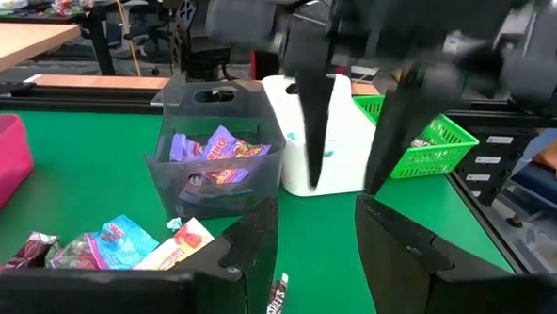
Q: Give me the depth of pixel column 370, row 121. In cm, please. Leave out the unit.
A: 40.3
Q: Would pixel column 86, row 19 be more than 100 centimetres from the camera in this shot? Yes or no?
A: Yes
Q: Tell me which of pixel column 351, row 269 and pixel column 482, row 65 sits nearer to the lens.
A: pixel column 482, row 65
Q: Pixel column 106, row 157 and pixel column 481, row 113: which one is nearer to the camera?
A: pixel column 106, row 157
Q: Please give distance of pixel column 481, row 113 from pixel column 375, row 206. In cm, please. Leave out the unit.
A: 55.4
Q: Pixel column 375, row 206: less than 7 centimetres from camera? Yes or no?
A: No
